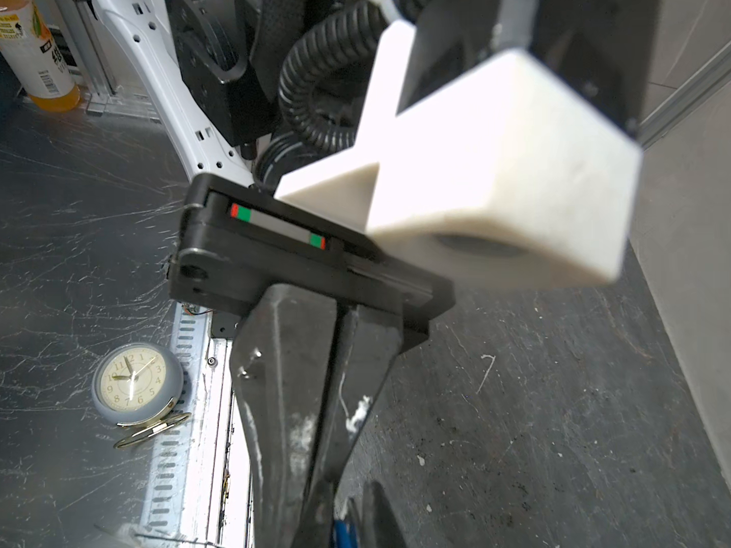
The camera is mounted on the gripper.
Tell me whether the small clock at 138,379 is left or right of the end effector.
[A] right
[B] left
[B] left
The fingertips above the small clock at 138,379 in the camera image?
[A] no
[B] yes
[A] no
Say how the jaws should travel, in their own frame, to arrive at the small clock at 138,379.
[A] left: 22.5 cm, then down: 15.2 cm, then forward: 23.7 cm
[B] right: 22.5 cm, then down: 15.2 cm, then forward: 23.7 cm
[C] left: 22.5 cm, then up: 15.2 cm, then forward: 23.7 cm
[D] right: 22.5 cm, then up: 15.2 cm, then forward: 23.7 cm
[A] left: 22.5 cm, then down: 15.2 cm, then forward: 23.7 cm
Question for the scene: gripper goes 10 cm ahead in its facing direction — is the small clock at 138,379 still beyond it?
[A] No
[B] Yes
[B] Yes
